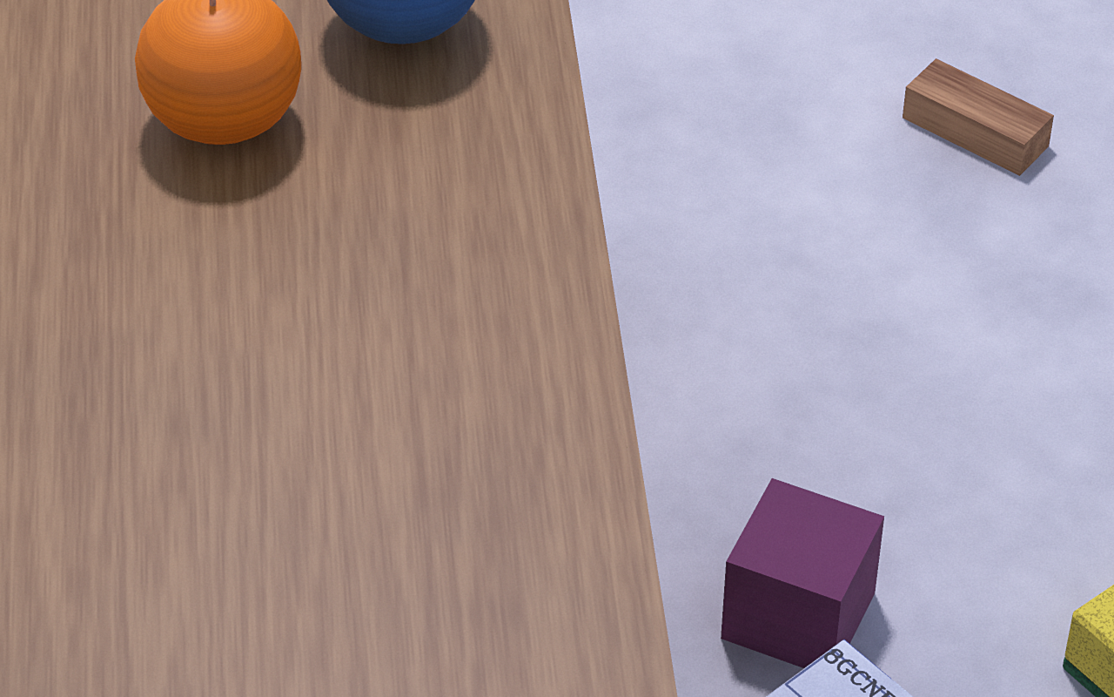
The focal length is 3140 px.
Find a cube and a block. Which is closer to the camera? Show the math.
Cube: pixel (800, 574), depth ≈ 124.0 cm
Block: pixel (977, 117), depth ≈ 147.1 cm
Comparison: 124.0 < 147.1
Answer: cube
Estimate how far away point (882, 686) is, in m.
1.184
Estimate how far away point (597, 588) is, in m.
1.032
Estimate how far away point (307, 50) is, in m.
1.218
